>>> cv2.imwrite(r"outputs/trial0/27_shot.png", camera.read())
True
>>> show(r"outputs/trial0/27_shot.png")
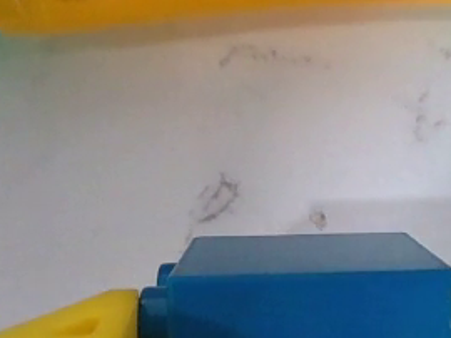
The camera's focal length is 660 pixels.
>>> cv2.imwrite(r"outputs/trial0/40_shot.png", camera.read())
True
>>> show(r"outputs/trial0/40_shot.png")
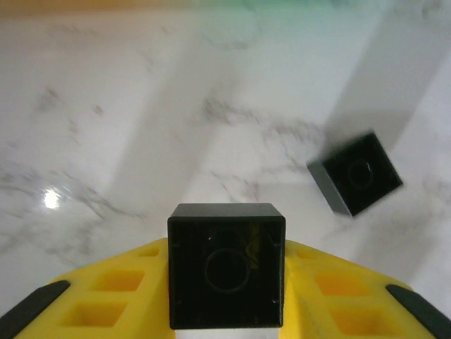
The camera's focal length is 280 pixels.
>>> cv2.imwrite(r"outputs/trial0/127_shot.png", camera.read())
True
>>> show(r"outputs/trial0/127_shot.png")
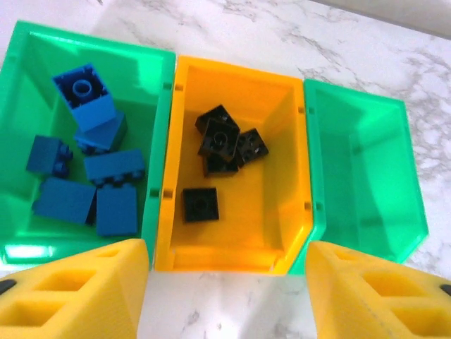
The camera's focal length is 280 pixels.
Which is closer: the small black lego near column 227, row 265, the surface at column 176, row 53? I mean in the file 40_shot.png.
The small black lego near column 227, row 265
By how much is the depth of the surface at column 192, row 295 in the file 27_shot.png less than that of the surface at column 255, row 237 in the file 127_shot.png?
19.7 cm
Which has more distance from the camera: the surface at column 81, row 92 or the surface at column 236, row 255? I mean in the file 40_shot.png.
The surface at column 81, row 92
